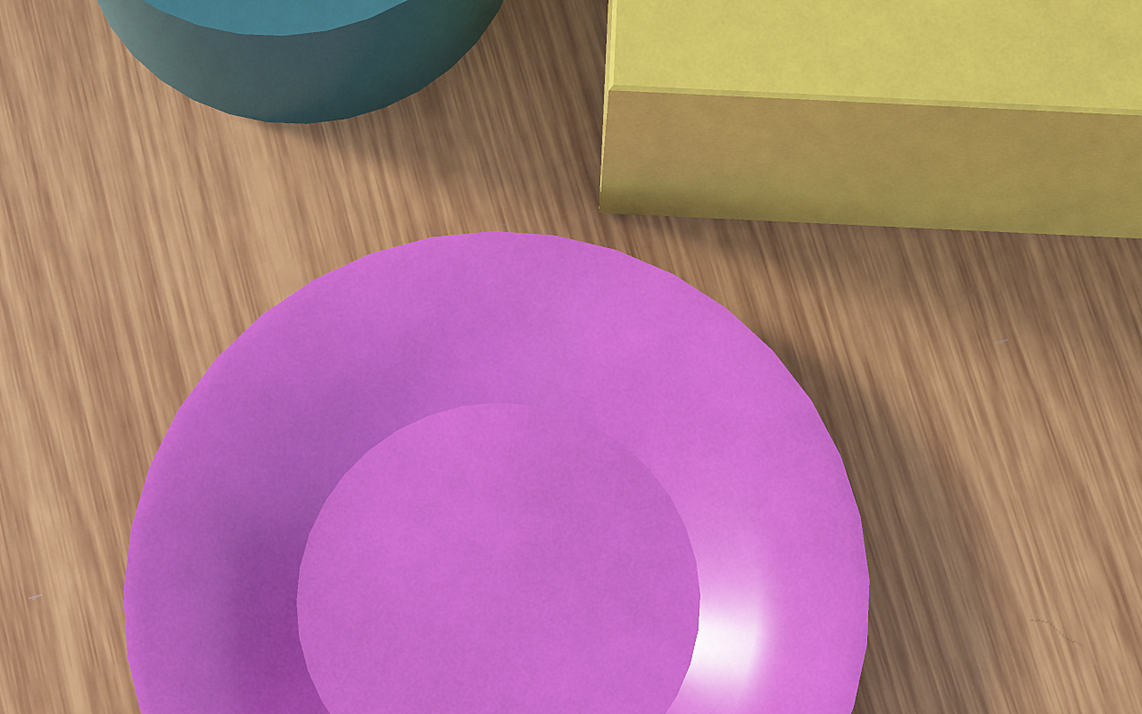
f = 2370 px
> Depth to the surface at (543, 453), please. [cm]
Roughly 48.6 cm.
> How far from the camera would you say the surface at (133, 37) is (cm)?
Maybe 49.6 cm.
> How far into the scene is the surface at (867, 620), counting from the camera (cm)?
Roughly 46.2 cm.
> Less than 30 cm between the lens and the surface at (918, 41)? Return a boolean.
False
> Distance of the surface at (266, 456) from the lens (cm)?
It's about 47.7 cm away.
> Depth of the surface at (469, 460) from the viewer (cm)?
It's roughly 48.5 cm from the lens.
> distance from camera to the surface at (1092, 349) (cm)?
It's 49.7 cm away.
